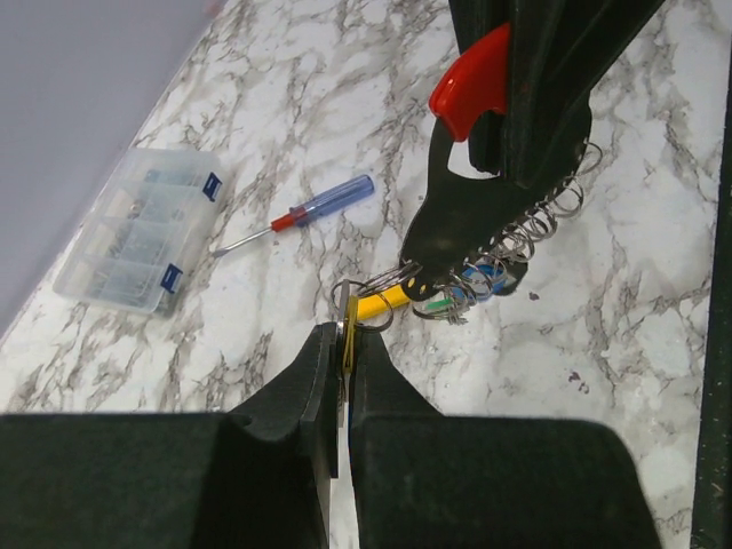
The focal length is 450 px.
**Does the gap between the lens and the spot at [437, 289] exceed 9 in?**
Nope.

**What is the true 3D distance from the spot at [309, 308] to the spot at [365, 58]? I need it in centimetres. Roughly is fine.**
36

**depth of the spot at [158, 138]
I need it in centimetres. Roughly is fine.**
62

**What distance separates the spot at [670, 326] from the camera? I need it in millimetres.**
377

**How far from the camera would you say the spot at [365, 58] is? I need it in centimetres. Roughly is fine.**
60

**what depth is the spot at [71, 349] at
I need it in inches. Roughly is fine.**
20

